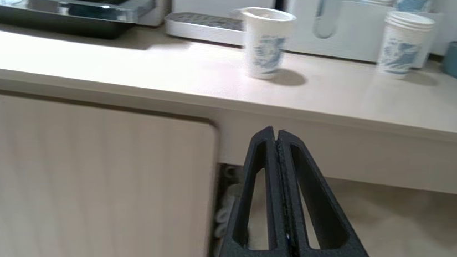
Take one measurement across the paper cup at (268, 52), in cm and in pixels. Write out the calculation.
Actual size ≈ 10.4 cm
Endpoints: (268, 8), (268, 78)
Size in the image = 78 - 8 = 70 px
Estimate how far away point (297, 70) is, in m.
0.610
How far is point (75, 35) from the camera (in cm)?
60.3
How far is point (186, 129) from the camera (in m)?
0.495
